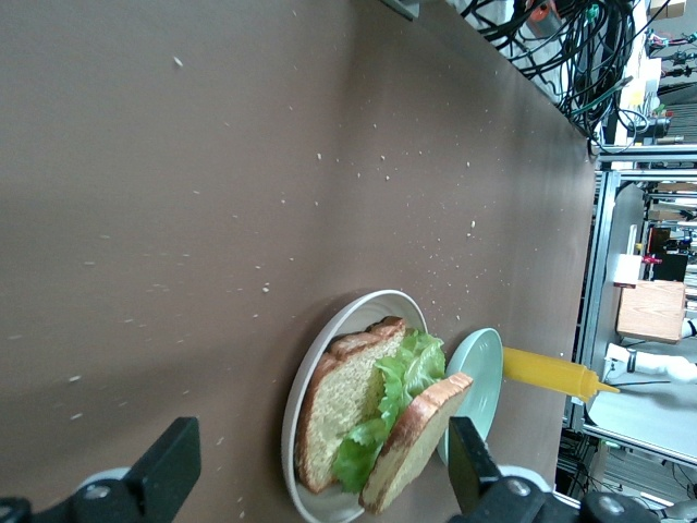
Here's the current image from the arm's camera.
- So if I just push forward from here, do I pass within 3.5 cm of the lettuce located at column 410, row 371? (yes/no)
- no
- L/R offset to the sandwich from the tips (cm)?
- 3.3 cm to the right
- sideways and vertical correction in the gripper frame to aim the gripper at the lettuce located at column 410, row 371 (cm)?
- 6.3 cm to the right and 5.4 cm down
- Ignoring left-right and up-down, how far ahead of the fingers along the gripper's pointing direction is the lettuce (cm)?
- 22.1 cm
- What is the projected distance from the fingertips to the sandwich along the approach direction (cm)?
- 16.0 cm
